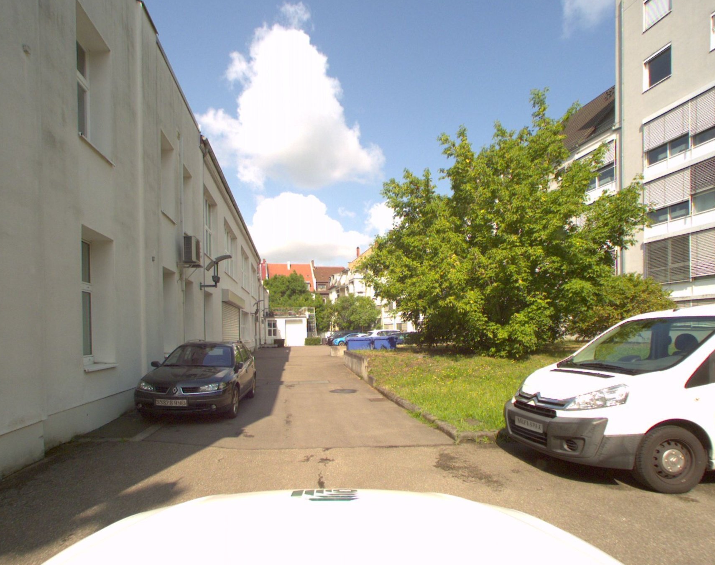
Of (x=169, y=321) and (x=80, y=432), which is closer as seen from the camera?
(x=80, y=432)

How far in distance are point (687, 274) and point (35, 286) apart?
25354 mm

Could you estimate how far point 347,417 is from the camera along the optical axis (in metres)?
7.54

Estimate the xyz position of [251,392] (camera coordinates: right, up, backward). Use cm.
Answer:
(-291, -293, -1045)

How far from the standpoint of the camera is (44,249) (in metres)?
4.87

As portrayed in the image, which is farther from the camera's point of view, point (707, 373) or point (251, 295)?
point (251, 295)

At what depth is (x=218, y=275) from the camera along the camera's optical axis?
58.5 feet

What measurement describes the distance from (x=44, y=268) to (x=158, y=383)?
3191 mm

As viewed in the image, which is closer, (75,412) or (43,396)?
(43,396)

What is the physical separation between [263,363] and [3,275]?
18.4 m

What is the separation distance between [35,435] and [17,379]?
775 mm

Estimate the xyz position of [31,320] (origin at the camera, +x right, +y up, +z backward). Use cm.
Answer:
(-404, -45, -463)

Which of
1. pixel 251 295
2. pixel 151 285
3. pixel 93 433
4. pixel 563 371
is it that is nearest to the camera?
pixel 563 371

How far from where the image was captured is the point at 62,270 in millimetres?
5254

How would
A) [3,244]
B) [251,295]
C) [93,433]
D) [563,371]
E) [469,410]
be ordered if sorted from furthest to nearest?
[251,295]
[469,410]
[93,433]
[563,371]
[3,244]

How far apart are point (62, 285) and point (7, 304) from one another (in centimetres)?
101

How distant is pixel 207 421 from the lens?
6995 mm

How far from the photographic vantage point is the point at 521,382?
5.47 meters

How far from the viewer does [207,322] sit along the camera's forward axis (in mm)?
14761

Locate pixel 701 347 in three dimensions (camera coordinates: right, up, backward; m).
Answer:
(4.24, -0.84, -5.44)

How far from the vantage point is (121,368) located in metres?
7.07

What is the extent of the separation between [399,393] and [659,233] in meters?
19.6

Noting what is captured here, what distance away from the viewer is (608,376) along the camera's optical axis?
472cm
